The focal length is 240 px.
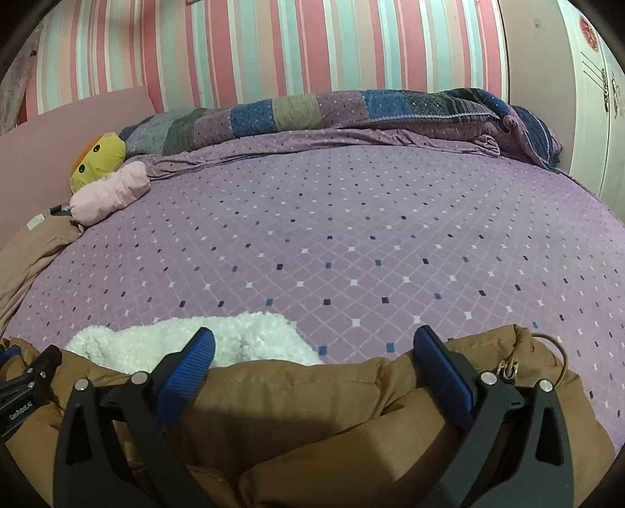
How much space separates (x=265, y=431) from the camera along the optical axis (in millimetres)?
88

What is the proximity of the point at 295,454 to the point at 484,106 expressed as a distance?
1.193m

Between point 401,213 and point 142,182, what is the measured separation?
2.358 feet

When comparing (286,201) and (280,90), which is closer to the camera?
(286,201)

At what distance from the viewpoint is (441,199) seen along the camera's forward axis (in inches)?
15.32

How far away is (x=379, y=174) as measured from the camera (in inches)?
19.87

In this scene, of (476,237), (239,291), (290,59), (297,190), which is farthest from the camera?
(290,59)

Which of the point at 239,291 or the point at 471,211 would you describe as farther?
the point at 471,211

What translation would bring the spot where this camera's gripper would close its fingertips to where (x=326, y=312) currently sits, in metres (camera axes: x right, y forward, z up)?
(0.011, 0.079, -0.012)

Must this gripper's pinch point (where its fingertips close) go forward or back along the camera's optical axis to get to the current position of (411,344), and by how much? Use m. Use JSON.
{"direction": "forward", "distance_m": 0.043}

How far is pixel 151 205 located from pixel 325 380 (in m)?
0.609

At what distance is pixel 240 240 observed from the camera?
1.047ft

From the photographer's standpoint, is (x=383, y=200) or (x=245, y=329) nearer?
(x=245, y=329)

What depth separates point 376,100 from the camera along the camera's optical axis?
2.335ft

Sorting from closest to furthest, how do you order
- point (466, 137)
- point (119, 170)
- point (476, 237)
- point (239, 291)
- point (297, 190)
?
point (239, 291) → point (476, 237) → point (297, 190) → point (119, 170) → point (466, 137)

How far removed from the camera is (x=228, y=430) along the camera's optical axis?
8.7cm

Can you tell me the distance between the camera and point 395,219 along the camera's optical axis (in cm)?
33.3

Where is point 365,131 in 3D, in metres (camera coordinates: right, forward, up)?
(0.180, 0.741, 0.433)

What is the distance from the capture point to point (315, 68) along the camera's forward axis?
1.025 meters

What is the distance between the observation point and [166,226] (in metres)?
0.385

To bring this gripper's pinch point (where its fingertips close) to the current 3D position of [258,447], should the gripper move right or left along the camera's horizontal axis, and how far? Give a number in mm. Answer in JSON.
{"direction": "left", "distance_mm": 27}

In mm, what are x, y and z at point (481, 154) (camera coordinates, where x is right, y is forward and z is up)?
(653, 699, 397)

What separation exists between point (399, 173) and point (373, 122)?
360 mm

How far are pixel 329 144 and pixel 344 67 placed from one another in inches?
28.81

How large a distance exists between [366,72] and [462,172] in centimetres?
93.2

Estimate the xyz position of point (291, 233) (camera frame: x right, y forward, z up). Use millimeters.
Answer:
(-30, 321, 31)

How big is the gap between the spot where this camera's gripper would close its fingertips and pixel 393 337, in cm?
8.7
